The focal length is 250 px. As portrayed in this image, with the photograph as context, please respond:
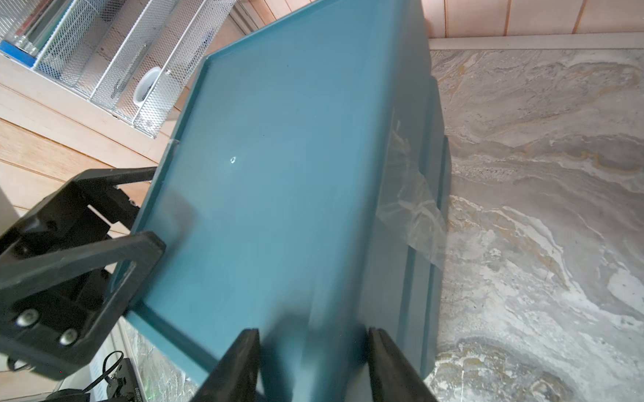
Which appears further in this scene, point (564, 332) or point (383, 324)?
point (564, 332)

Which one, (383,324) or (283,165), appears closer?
(383,324)

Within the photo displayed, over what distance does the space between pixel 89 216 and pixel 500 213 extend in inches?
14.60

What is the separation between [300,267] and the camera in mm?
99

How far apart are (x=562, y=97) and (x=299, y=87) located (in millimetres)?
303

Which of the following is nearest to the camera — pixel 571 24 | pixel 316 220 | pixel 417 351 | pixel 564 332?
pixel 316 220

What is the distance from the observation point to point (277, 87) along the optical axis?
15.2cm

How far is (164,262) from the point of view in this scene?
0.146m

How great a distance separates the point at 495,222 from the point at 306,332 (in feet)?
0.845

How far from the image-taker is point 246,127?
15.5 cm

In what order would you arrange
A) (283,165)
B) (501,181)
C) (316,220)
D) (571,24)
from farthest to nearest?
(571,24) → (501,181) → (283,165) → (316,220)

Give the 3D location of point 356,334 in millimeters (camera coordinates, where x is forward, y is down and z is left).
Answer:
(83, 42, -11)

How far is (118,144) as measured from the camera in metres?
0.535

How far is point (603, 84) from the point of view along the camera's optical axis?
25.6cm

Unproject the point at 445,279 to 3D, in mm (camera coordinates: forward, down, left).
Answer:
(267, 78, -132)

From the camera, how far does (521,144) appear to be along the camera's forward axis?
0.899 feet

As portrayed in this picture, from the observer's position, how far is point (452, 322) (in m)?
0.251

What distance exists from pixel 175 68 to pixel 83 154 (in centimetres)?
26.2

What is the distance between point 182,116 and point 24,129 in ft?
1.607

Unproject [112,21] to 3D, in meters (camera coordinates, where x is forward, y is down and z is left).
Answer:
(0.458, -0.321, 0.401)

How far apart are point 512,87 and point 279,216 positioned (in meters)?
0.336

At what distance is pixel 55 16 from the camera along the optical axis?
0.366 m
